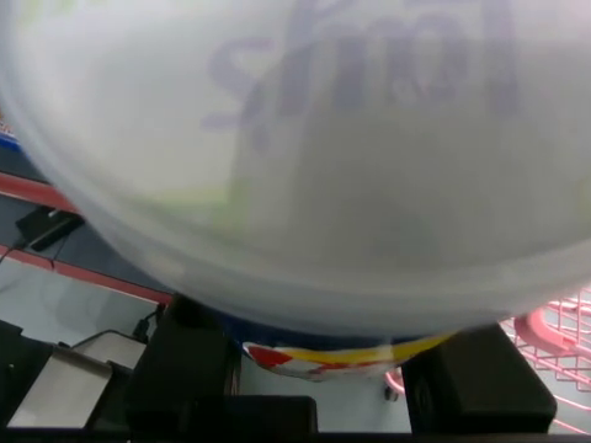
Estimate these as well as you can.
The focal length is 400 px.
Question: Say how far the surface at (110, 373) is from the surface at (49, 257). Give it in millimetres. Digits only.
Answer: 942

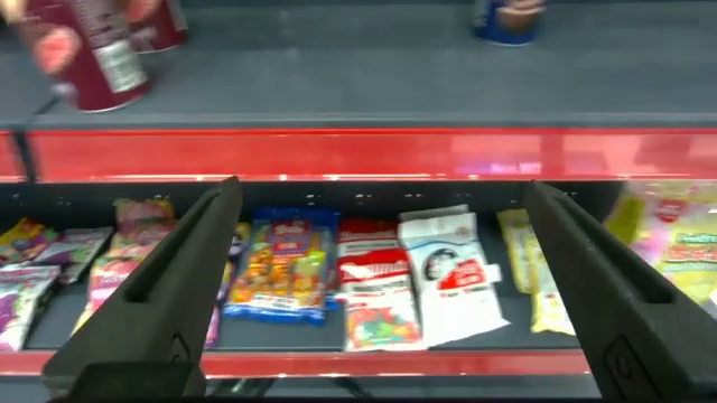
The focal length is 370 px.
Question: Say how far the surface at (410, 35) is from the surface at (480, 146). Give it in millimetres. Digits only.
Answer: 200

